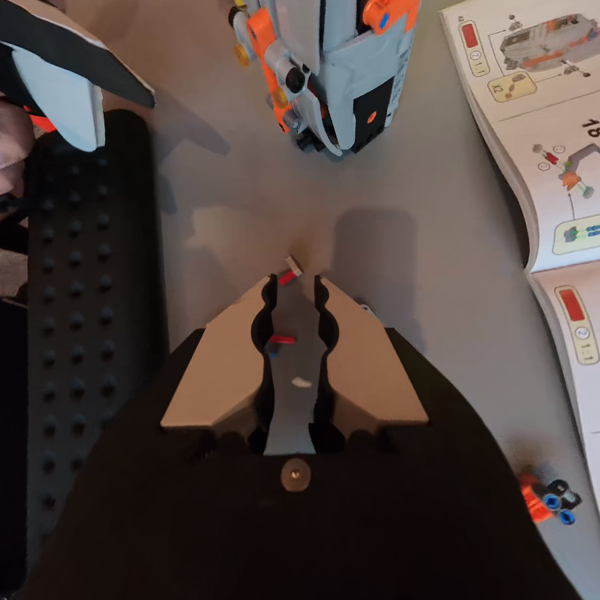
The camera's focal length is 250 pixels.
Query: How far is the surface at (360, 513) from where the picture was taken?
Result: About 45 mm from the camera.
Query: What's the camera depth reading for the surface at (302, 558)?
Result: The surface at (302, 558) sits about 40 mm away.
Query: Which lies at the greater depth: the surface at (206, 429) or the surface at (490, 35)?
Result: My answer is the surface at (490, 35).
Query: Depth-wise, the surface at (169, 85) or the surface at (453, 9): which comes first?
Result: The surface at (453, 9), it seems.
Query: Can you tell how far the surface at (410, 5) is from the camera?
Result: Its depth is about 92 mm.
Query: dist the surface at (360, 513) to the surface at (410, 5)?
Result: Somewhere around 156 mm.
